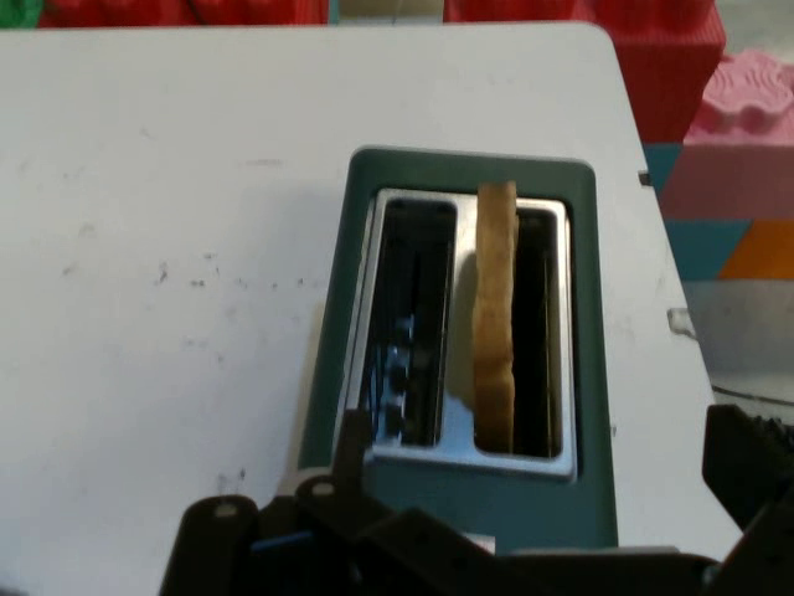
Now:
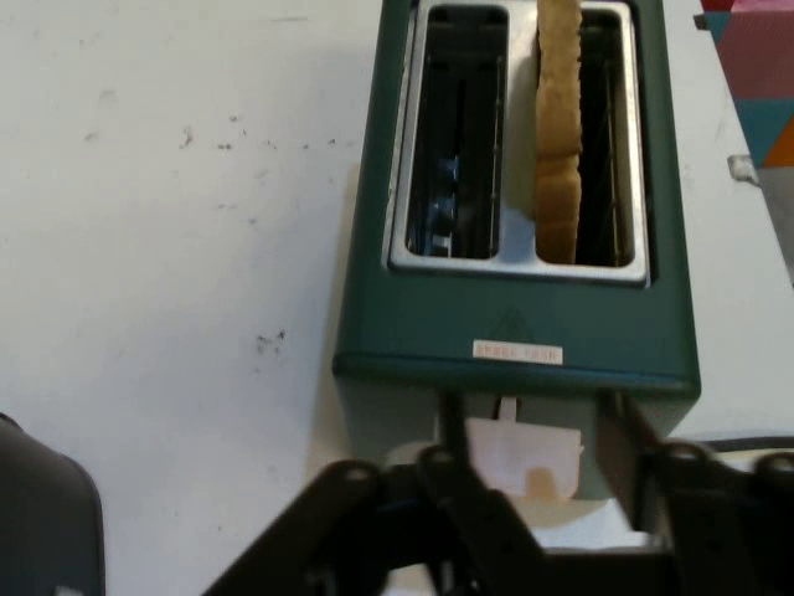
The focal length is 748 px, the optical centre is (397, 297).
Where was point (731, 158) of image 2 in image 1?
[670, 311]
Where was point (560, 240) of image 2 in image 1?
[497, 427]
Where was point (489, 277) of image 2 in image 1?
[432, 467]
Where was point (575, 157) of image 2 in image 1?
[508, 362]
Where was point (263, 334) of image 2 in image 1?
[224, 473]
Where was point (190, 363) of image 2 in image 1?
[151, 503]
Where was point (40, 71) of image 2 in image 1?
[24, 203]
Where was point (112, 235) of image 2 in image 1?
[83, 369]
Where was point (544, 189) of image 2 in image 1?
[481, 387]
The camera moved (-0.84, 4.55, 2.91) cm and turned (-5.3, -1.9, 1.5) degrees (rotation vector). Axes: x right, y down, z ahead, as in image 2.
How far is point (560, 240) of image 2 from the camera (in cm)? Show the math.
In image 1: (497, 427)
Lens distortion: small
With the camera's turn undone = (497, 427) rotated by (5.3, 1.9, -1.5) degrees = (524, 354)
Parallax in y = 354 − 240 = 114 px
Pixels from centre = 354 − 297 = 57 px
Depth = (focal length × move down − pixels from centre × move ahead) ÷ parallax = (748 × 4.55 − 57 × 2.91) ÷ 114 = (3403.4 − 165.87) ÷ 114 = 3237.53 ÷ 114 = 28.4 cm
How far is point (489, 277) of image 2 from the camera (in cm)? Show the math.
In image 1: (432, 467)
Lens distortion: small
With the camera's turn undone = (432, 467) rotated by (5.3, 1.9, -1.5) degrees = (460, 395)
Parallax in y = 395 − 277 = 118 px
Pixels from centre = 395 − 297 = 98 px
Depth = (focal length × move down − pixels from centre × move ahead) ÷ parallax = (748 × 4.55 − 98 × 2.91) ÷ 118 = (3403.4 − 285.18) ÷ 118 = 3118.22 ÷ 118 = 26.4 cm
